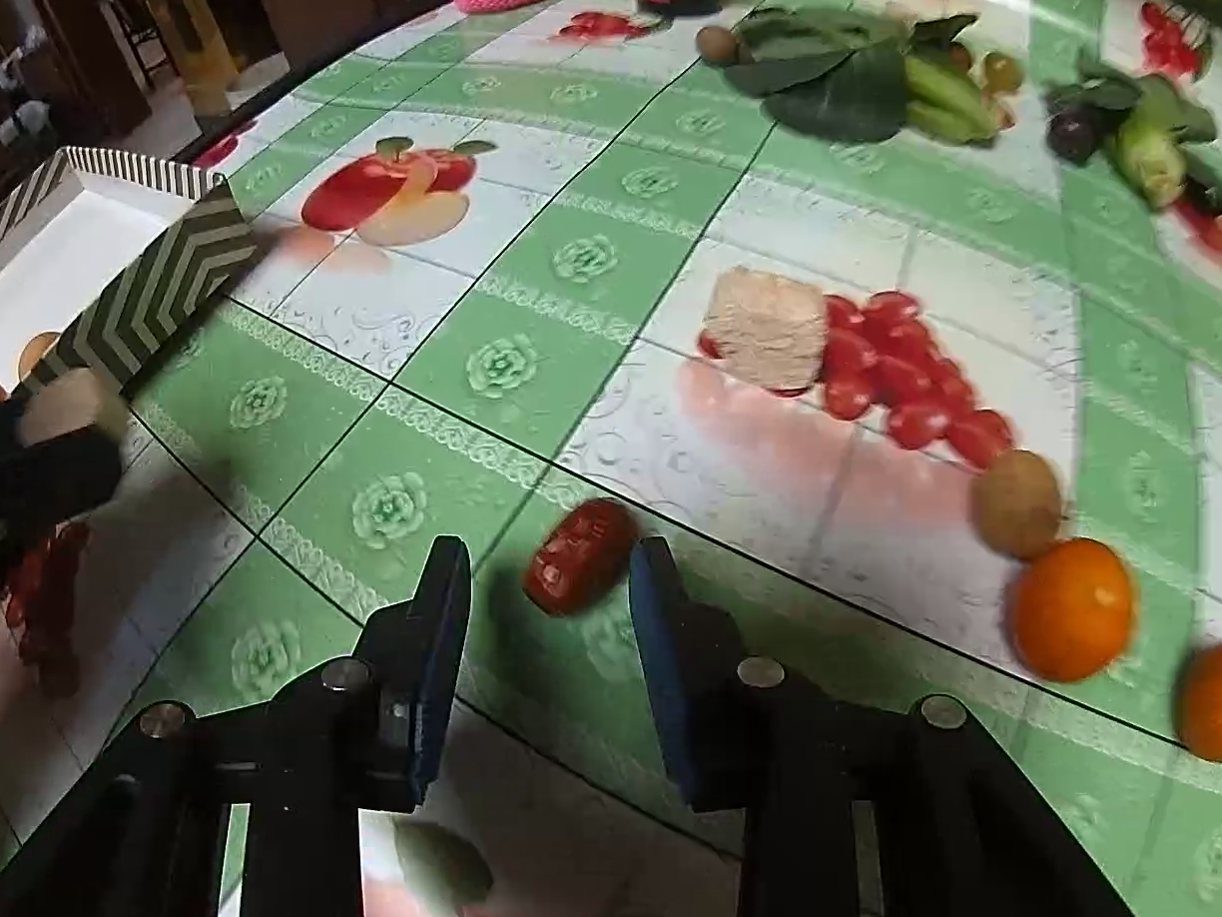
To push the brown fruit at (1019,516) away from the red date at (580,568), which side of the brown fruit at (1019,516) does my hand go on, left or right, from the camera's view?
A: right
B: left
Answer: B
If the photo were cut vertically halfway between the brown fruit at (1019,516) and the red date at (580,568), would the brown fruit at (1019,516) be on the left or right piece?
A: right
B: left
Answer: A
